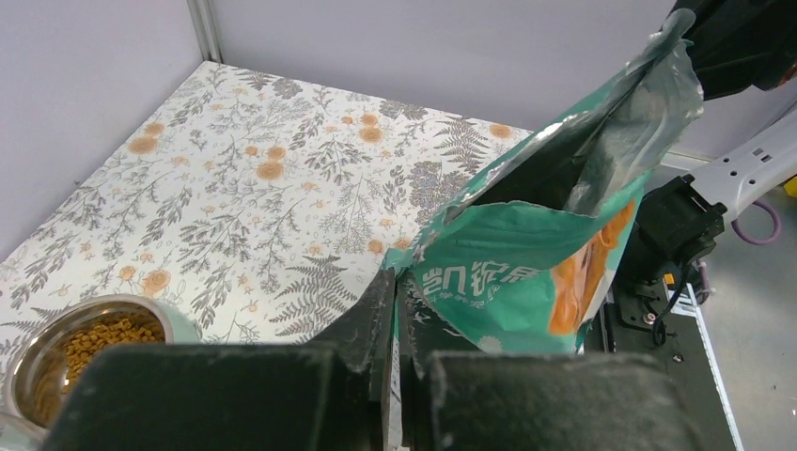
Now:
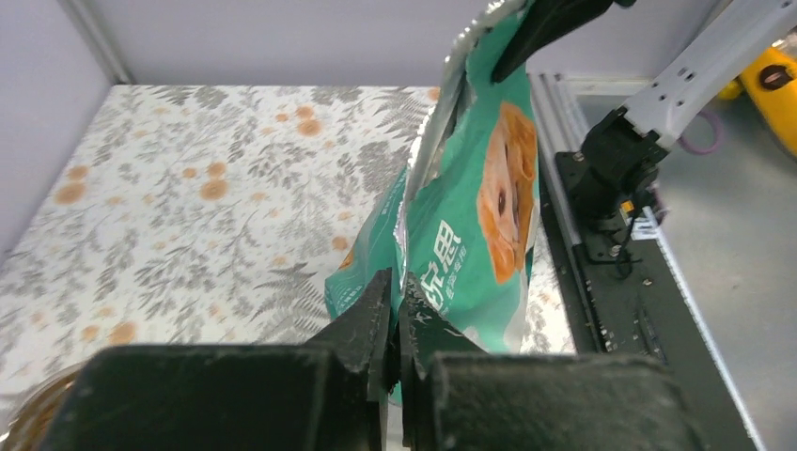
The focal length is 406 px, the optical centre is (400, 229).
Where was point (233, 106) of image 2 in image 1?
[305, 101]
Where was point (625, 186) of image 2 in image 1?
[677, 256]
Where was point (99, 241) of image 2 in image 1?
[157, 192]
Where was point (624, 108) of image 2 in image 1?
[691, 177]
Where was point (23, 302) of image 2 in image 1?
[78, 230]
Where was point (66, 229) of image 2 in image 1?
[131, 175]
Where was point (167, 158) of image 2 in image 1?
[235, 133]
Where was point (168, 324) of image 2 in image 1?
[199, 282]
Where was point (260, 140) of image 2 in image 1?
[323, 136]
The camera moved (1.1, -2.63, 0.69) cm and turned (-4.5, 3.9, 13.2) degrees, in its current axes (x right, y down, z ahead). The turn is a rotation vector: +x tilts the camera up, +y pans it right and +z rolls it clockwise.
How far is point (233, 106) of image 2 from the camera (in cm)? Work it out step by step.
Match in image 1: (305, 101)
Lens distortion: small
Without the rotation = (305, 101) rotated by (4.5, -3.9, -13.2) degrees = (241, 92)
Shift in y = 92 - 106 = -14 px
Pixels from centre = 92 - 229 = -137 px
Depth = (focal length · move down - pixels from centre · move ahead) / shift = (406 · (-2.63) - (-137) · 0.69) / (-14) = (-1067.78 - (-94.53)) / (-14) = -973.25 / (-14) = 69.5 cm
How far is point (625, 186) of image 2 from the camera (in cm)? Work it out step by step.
Match in image 1: (677, 256)
Lens distortion: small
Without the rotation = (677, 256) rotated by (4.5, -3.9, -13.2) degrees = (635, 165)
Shift in y = 165 - 186 = -21 px
Pixels from centre = 165 - 229 = -64 px
Depth = (focal length · move down - pixels from centre · move ahead) / shift = (406 · (-2.63) - (-64) · 0.69) / (-21) = (-1067.78 - (-44.16)) / (-21) = -1023.62 / (-21) = 48.7 cm
